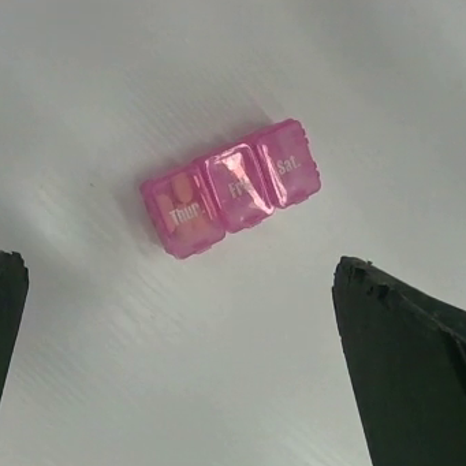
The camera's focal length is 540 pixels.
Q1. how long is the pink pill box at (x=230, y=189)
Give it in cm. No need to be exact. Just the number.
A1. 8

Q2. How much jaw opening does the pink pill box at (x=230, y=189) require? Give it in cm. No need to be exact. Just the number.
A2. 4

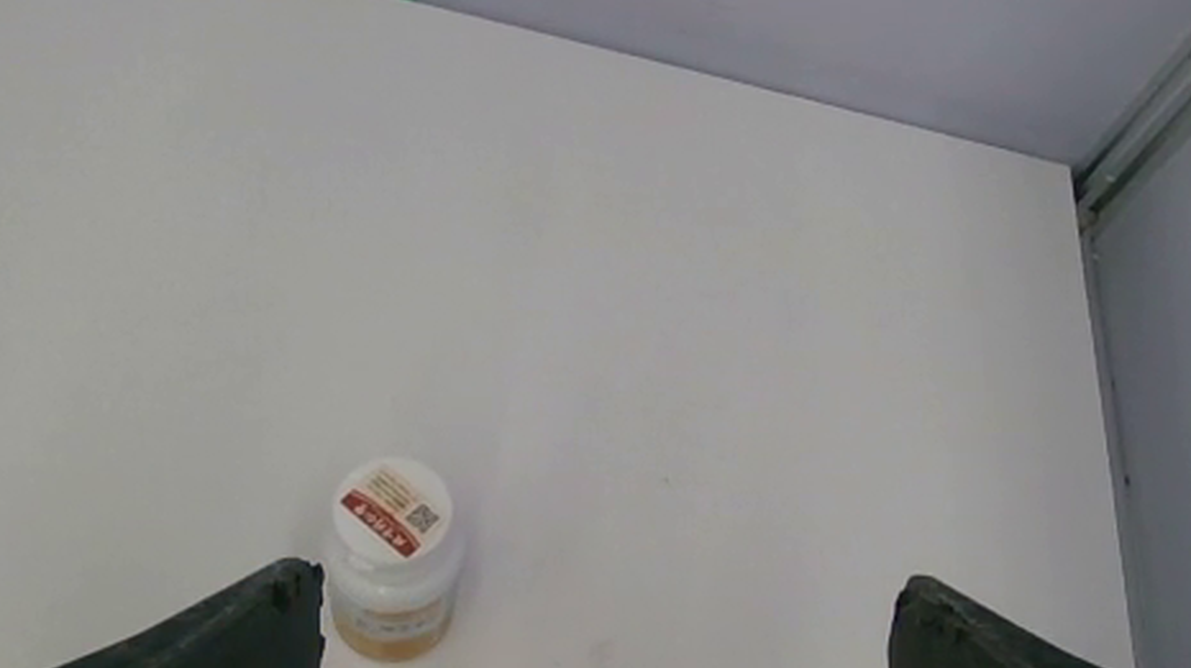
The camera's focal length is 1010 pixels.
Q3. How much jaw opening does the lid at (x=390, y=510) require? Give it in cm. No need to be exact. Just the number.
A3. 4

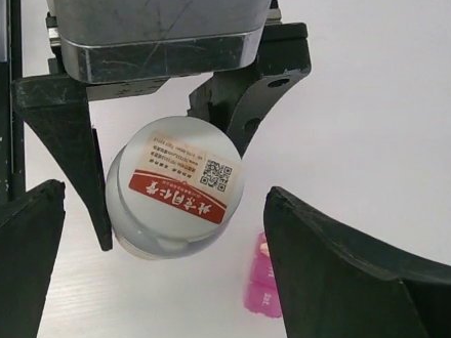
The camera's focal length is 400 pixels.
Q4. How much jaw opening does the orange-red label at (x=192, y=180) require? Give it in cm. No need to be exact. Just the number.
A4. 2

